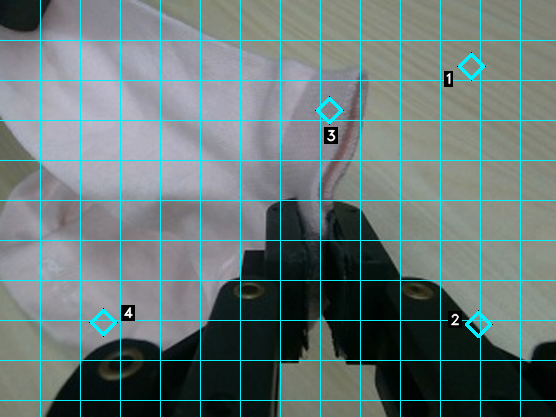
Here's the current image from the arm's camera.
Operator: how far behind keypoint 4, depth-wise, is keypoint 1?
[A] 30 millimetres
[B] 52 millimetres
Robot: B
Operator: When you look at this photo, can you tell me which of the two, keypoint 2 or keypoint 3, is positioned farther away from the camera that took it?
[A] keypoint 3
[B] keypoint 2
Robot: B
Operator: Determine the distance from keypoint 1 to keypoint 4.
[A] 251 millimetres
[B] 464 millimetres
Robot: A
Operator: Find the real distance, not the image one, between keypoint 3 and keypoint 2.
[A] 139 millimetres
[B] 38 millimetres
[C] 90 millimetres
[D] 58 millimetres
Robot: A
